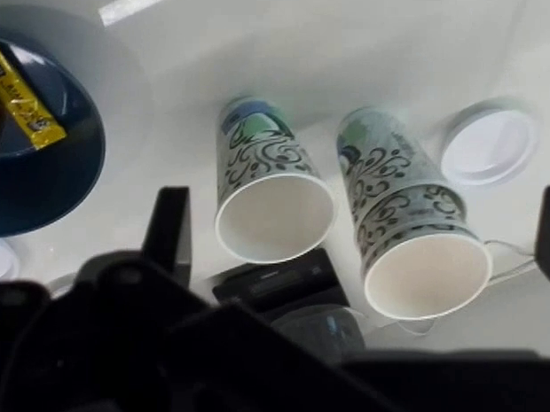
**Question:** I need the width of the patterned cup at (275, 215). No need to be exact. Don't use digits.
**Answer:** seventy-four millimetres

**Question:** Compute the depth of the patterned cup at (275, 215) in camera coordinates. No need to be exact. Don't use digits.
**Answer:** four hundred sixty-three millimetres

